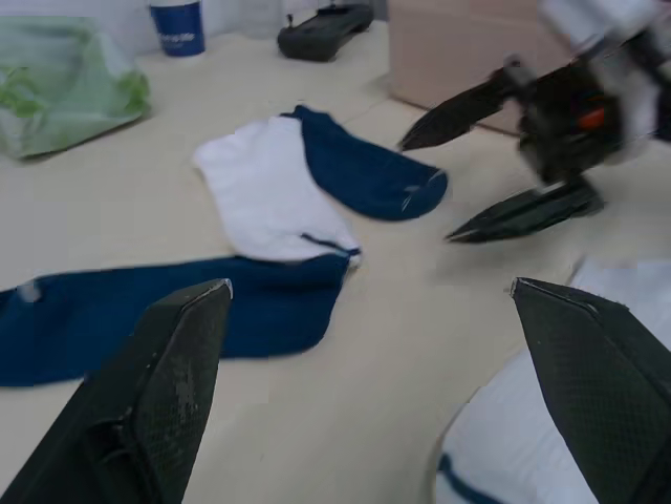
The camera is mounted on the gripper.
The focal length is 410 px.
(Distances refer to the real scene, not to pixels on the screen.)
Tell me how far it is between point (105,273) and point (546,215).
Answer: 26.6 cm.
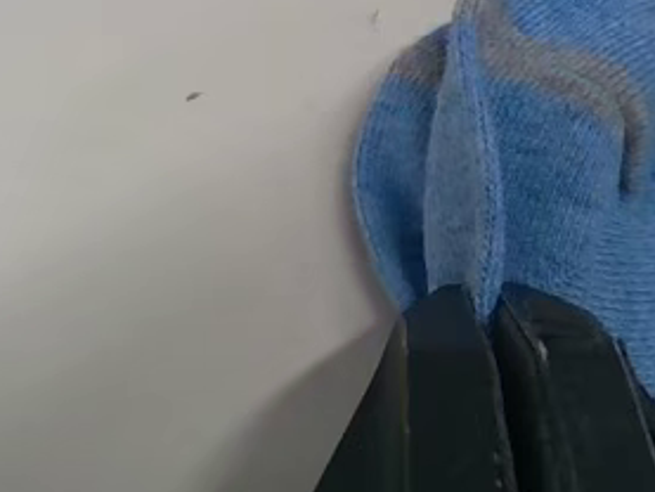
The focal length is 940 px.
Tell me how far it is between point (34,386) and point (549,400).
Answer: 5.8 cm.
